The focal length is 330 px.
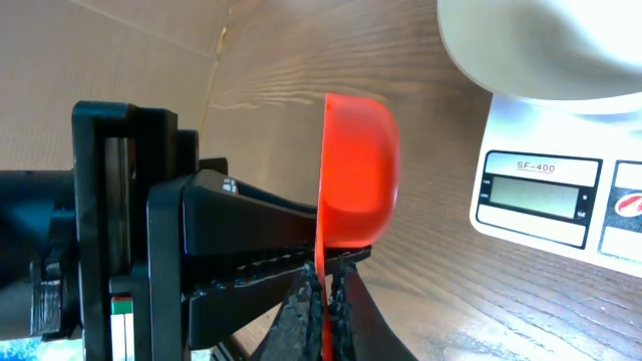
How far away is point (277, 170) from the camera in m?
0.498

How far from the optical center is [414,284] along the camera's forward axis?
0.950 feet

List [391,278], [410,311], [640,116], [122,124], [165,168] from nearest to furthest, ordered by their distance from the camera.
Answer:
[122,124]
[165,168]
[640,116]
[410,311]
[391,278]

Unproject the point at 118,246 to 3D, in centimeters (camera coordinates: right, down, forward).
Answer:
(-5.6, 1.9, 9.2)

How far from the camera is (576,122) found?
0.201m

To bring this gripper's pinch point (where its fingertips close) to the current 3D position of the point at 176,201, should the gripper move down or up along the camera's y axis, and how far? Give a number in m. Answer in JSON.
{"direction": "up", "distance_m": 0.029}

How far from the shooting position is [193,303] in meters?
0.097

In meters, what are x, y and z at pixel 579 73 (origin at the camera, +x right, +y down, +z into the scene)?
(0.149, -0.060, 0.184)

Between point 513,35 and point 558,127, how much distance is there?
0.220 ft

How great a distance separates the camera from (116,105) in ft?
0.295

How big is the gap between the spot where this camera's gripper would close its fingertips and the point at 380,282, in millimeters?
241

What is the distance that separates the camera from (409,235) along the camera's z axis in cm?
30.3

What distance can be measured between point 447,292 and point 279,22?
1.715 ft

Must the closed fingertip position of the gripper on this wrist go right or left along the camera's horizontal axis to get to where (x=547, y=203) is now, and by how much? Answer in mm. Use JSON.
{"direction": "right", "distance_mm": 149}

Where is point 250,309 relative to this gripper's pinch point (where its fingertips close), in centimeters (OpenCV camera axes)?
(-2.2, 0.9, 1.4)

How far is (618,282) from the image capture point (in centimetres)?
19.0

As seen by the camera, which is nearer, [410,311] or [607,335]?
[607,335]

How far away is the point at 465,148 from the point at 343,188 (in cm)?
21.6

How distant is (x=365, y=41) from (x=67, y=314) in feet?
1.282

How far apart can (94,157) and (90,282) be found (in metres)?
0.035

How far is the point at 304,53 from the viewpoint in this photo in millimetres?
499

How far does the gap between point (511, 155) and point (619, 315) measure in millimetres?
111

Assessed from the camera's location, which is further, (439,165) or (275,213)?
(439,165)

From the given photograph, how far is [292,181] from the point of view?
0.463 m

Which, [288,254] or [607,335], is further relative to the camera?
[607,335]

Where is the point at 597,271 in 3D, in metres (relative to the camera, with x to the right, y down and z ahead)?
(0.171, 0.057, 0.198)

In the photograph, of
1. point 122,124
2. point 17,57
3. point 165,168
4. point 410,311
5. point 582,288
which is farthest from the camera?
point 17,57
